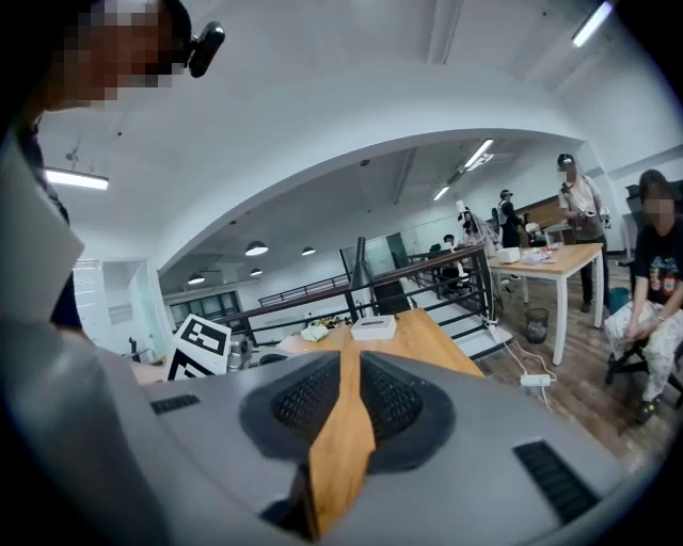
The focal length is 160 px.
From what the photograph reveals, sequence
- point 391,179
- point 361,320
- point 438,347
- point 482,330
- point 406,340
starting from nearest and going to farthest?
point 438,347, point 406,340, point 361,320, point 482,330, point 391,179

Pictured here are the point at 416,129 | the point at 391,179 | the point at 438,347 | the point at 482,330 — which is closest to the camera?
the point at 438,347

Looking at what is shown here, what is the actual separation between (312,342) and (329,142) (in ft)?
5.654

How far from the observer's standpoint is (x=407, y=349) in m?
0.581

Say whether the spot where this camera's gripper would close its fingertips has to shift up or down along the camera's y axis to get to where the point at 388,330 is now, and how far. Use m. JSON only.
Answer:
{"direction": "down", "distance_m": 0.222}

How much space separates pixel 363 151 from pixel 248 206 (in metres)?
1.364

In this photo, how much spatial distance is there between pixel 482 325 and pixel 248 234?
6.302 meters

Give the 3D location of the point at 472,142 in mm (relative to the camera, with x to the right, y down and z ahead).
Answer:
(3119, -3280, 2781)

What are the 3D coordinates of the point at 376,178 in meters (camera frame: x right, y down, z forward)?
(0.822, -2.799, 4.392)

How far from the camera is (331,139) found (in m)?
1.292

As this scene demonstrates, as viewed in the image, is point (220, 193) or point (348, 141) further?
point (220, 193)

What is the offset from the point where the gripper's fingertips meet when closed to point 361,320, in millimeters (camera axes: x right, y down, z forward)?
(77, 220, 771)

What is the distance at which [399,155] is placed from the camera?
3455mm

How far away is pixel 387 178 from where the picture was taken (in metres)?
4.547

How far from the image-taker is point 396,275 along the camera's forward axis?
132.1cm

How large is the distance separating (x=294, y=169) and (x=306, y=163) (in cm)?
13.7

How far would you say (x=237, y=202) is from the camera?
58.51 inches

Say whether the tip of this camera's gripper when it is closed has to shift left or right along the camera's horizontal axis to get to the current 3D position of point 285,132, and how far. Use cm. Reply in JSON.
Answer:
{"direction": "left", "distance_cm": 68.0}

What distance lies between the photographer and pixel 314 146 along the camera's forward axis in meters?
1.320

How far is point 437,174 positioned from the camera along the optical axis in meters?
4.394

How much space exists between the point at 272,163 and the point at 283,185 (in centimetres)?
27.6

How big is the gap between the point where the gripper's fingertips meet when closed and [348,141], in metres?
1.730

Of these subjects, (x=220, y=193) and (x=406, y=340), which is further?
(x=220, y=193)

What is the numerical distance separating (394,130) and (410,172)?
360.5cm

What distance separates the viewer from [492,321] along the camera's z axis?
3.887 feet

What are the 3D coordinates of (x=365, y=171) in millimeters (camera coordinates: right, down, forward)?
(450, -2709, 3896)

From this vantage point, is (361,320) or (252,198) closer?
(361,320)
